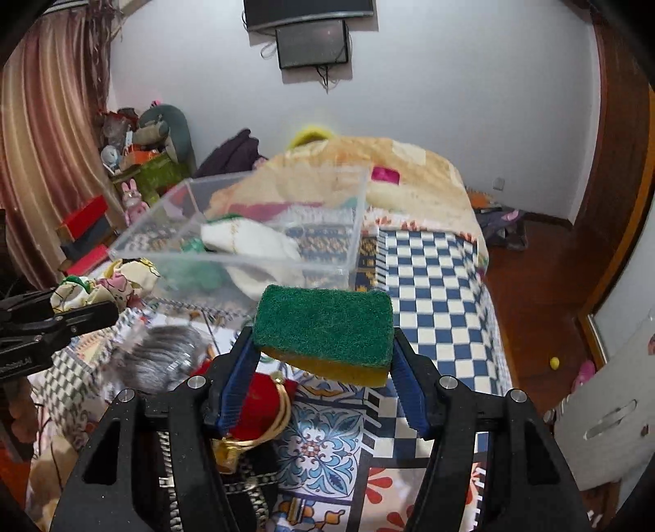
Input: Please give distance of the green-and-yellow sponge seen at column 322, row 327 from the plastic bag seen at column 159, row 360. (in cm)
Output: I get 14.7 centimetres.
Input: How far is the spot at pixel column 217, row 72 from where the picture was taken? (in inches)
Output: Roughly 45.5 inches from the viewpoint.
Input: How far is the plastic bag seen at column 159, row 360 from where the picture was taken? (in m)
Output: It's 0.161 metres away.
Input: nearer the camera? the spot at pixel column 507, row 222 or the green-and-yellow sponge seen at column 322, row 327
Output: I'd say the green-and-yellow sponge seen at column 322, row 327.
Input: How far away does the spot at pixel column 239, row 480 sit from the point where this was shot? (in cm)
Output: That's 10.3 centimetres.
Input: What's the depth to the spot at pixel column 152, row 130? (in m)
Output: The depth is 1.269 metres.
